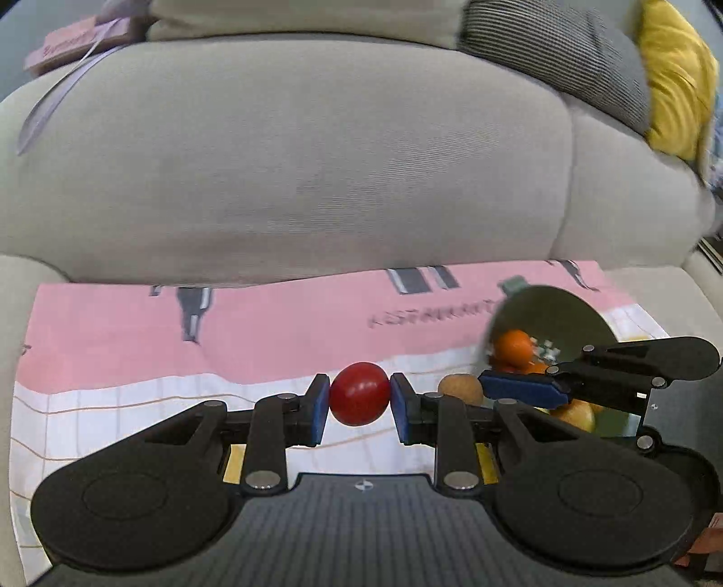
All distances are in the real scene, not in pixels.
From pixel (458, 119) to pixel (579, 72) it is 0.27 m.
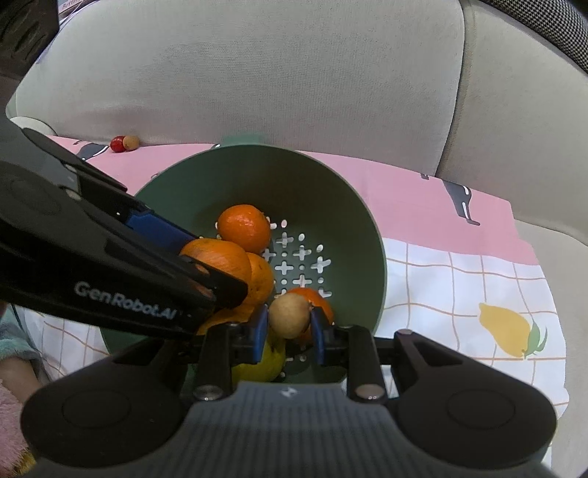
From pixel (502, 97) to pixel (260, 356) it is 0.39 m.
